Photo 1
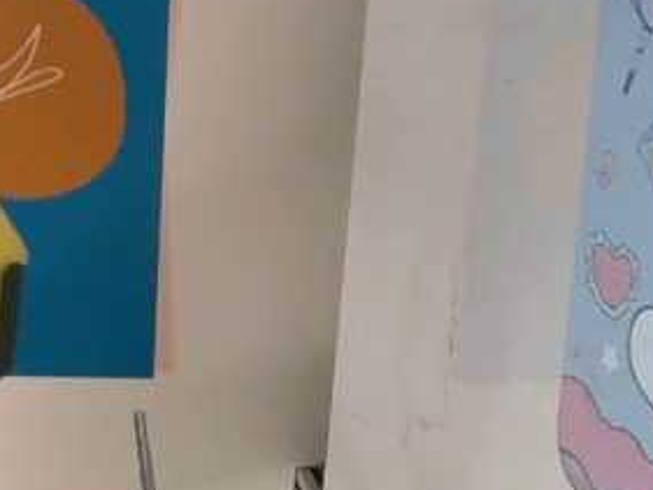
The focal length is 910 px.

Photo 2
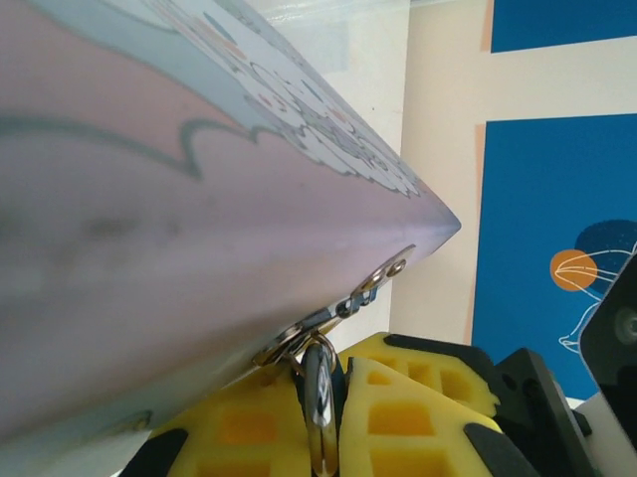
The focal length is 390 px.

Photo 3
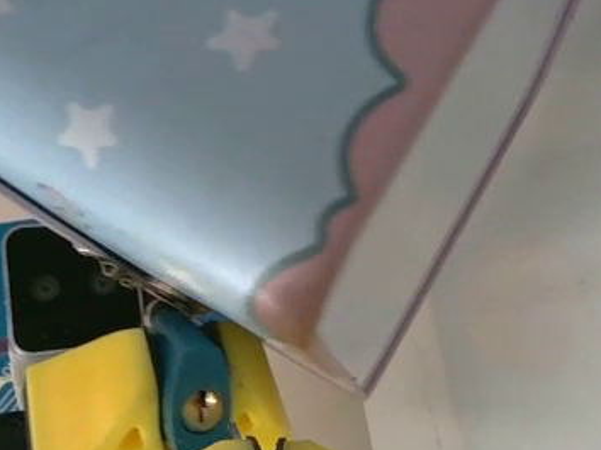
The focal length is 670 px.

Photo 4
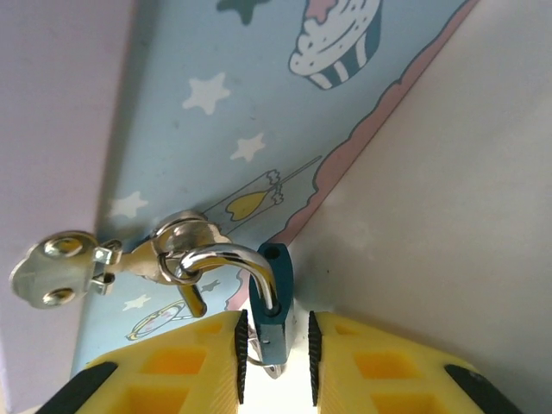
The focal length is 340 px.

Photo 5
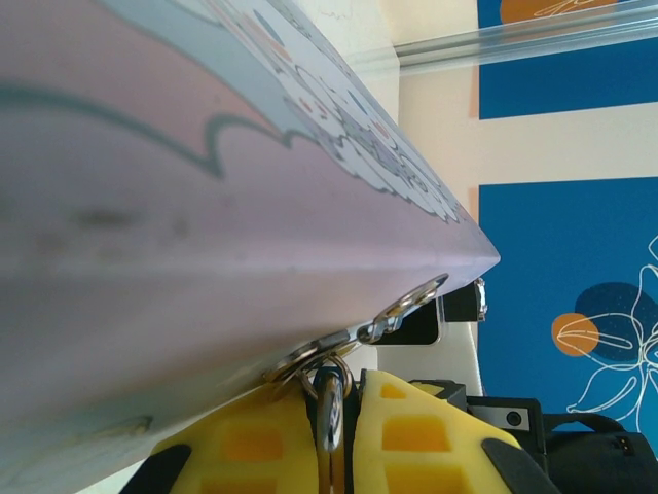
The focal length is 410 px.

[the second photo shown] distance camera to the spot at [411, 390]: 7.5 cm
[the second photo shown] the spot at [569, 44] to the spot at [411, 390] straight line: 70.1 cm
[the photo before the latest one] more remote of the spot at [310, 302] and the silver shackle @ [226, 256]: The spot at [310, 302]
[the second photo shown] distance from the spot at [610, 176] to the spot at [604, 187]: 1.7 cm
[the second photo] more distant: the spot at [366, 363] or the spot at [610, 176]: The spot at [610, 176]
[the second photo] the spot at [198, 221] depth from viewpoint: 5.7 cm
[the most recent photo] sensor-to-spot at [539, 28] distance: 62.8 cm
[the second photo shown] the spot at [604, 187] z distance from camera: 56.0 cm
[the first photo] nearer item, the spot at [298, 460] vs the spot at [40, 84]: The spot at [40, 84]
